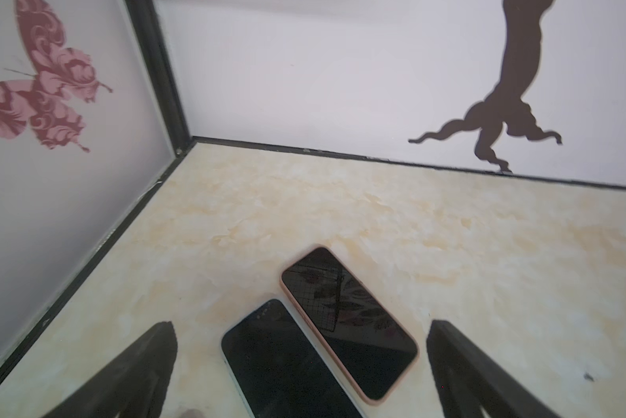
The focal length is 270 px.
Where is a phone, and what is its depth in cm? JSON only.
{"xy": [347, 321], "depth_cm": 27.0}
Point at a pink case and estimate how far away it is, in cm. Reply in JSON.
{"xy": [371, 401], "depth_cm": 22.6}
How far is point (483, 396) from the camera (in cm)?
6.9
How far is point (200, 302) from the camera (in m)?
0.293
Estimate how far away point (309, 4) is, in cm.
39.8
